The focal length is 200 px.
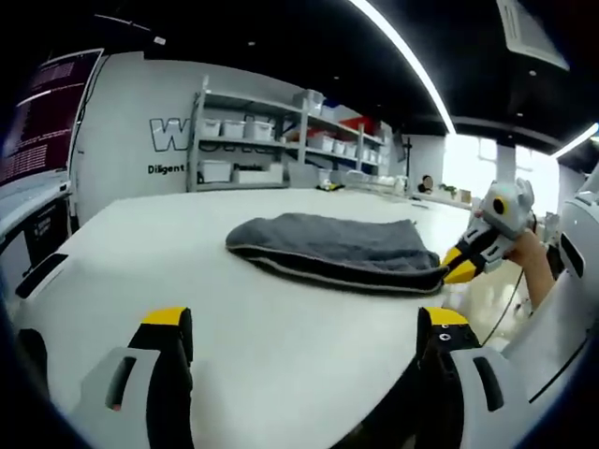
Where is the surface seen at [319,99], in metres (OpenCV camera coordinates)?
(0.270, -2.110, 2.868)

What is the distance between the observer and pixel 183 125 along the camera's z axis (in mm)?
2108

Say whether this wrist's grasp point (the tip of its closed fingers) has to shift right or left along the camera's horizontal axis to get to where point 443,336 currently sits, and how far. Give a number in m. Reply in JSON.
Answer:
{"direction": "right", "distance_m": 0.069}

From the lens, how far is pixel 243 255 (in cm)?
30.1

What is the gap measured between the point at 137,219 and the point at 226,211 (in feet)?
0.976

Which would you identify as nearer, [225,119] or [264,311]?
[264,311]

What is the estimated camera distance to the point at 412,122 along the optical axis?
493.4 cm

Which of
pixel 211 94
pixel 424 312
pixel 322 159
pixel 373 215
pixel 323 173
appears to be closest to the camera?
pixel 424 312

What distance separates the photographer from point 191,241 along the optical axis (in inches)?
13.25

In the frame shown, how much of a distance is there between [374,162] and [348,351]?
4.883m

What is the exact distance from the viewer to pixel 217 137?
2029mm

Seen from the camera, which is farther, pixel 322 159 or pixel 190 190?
pixel 322 159

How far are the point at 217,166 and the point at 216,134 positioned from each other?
408 mm

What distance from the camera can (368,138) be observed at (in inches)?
162.66

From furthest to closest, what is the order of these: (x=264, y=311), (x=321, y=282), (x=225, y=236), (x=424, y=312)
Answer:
(x=225, y=236) → (x=321, y=282) → (x=264, y=311) → (x=424, y=312)

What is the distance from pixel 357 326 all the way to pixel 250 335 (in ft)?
0.323

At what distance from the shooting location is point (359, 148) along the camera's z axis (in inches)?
146.77

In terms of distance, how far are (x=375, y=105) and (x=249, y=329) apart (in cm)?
545.5

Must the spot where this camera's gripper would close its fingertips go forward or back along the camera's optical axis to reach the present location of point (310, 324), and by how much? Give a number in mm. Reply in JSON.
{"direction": "forward", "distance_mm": 45}

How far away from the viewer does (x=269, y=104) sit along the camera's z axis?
2.322 m

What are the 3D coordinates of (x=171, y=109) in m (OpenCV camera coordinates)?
(-1.781, -1.550, 1.902)

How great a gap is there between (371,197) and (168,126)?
2.614 metres

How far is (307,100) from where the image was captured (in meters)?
2.745

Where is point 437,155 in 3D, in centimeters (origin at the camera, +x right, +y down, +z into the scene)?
(434.2, -223.4, 508.3)

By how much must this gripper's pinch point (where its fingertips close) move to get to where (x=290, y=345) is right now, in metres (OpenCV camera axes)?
(-0.008, 0.049, 0.017)

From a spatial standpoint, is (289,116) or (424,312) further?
(289,116)

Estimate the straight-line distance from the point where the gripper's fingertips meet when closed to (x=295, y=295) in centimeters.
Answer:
9.5
